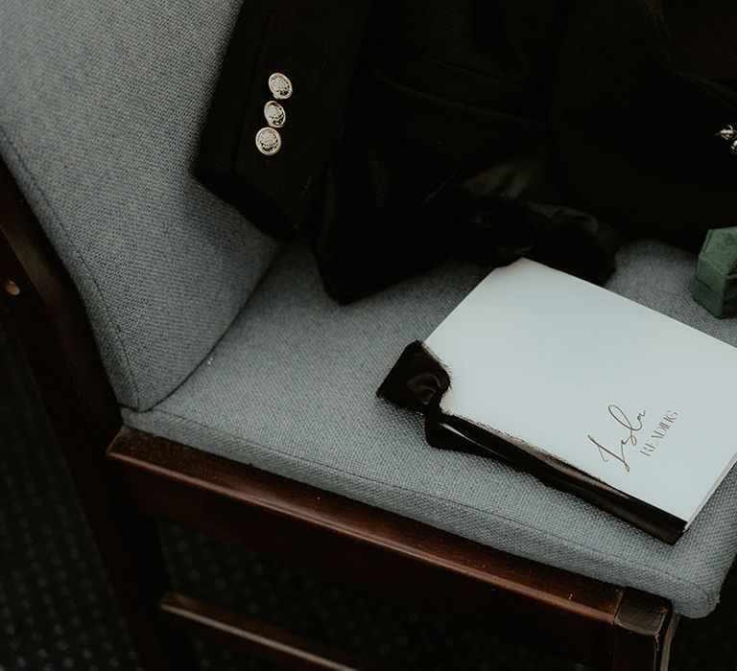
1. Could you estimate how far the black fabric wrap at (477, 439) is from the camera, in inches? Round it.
Approx. 35 in.
